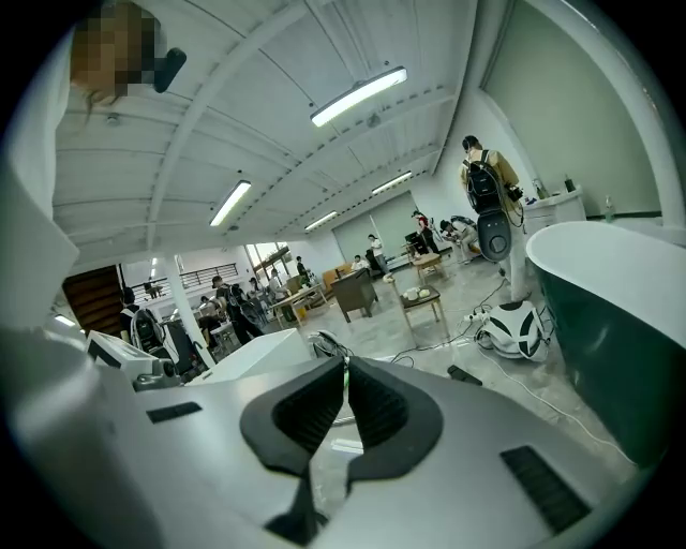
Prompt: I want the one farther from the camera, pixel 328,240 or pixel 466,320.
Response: pixel 328,240

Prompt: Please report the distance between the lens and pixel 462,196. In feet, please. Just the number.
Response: 11.6

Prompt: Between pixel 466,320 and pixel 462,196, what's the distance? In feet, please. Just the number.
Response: 12.9

